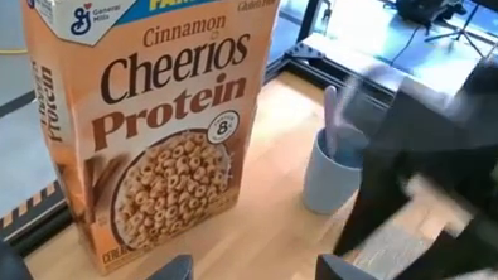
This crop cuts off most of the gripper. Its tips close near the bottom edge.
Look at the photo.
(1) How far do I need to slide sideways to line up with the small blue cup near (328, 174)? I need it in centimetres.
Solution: The lateral move that lines the hand up with the small blue cup near (328, 174) is 12.3 centimetres right.
